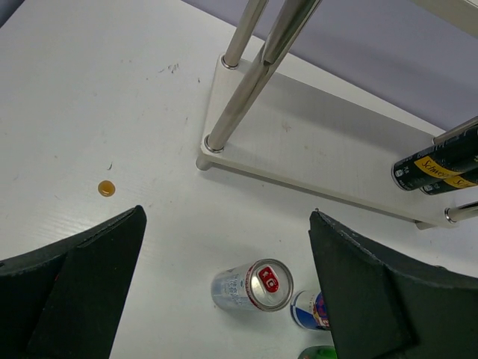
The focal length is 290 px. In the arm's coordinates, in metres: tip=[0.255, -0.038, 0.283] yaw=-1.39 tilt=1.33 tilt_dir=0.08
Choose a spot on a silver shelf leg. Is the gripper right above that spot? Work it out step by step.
Silver shelf leg: at (296, 11)
Going straight down, the gripper lands at: (156, 274)
Error right in the image: about 0.044 m
Error up in the image: about 0.160 m
Image right, in the arm's axes = (cos(yaw), sin(yaw)) = (cos(-1.39), sin(-1.39)) = (0.180, -0.984)
Image up, in the arm's axes = (-sin(yaw), cos(yaw)) = (0.984, 0.180)
Move = error right * image right + error up * image up = 0.044 * (0.180, -0.984) + 0.160 * (0.984, 0.180) = (0.165, -0.014) m
New position = tip + move = (0.255, -0.038) + (0.165, -0.014) = (0.420, -0.052) m
Length of the move = sqrt(0.165^2 + (-0.014)^2) = 0.166 m
Lined up (within 0.02 m)? 0.166 >= 0.02, so no
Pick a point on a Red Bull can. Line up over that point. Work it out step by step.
Red Bull can: at (308, 306)
Going straight down, the gripper lands at: (156, 274)
Error right in the image: about 0.199 m
Error up in the image: about -0.035 m
Image right, in the arm's axes = (cos(yaw), sin(yaw)) = (cos(-1.39), sin(-1.39)) = (0.180, -0.984)
Image up, in the arm's axes = (-sin(yaw), cos(yaw)) = (0.984, 0.180)
Move = error right * image right + error up * image up = 0.199 * (0.180, -0.984) + (-0.035) * (0.984, 0.180) = (0.001, -0.202) m
New position = tip + move = (0.255, -0.038) + (0.001, -0.202) = (0.256, -0.240) m
Length of the move = sqrt(0.001^2 + (-0.202)^2) = 0.202 m
Lined up to begin with (within 0.02 m)? 0.202 >= 0.02, so no
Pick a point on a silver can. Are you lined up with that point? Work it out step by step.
Silver can: at (261, 284)
Going straight down, the gripper lands at: (156, 274)
Error right in the image: about 0.090 m
Error up in the image: about -0.019 m
Image right, in the arm's axes = (cos(yaw), sin(yaw)) = (cos(-1.39), sin(-1.39)) = (0.180, -0.984)
Image up, in the arm's axes = (-sin(yaw), cos(yaw)) = (0.984, 0.180)
Move = error right * image right + error up * image up = 0.090 * (0.180, -0.984) + (-0.019) * (0.984, 0.180) = (-0.002, -0.092) m
New position = tip + move = (0.255, -0.038) + (-0.002, -0.092) = (0.253, -0.130) m
Length of the move = sqrt((-0.002)^2 + (-0.092)^2) = 0.092 m
Lined up (within 0.02 m)? 0.092 >= 0.02, so no
